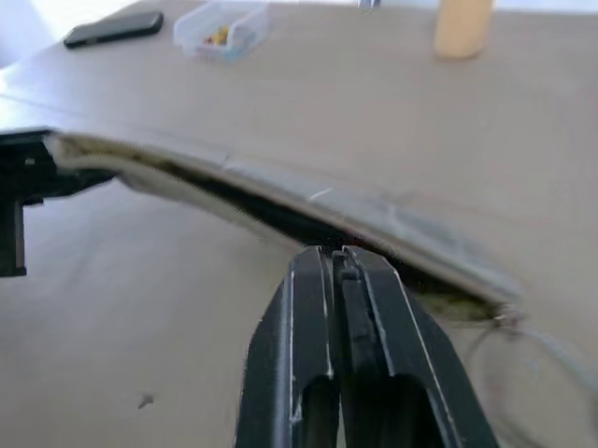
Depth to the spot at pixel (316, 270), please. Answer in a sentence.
The depth is 7.6 centimetres.
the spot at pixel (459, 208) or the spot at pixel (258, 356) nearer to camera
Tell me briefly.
Looks like the spot at pixel (258, 356).
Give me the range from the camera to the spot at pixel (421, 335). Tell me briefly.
Looks like 6.2 centimetres.
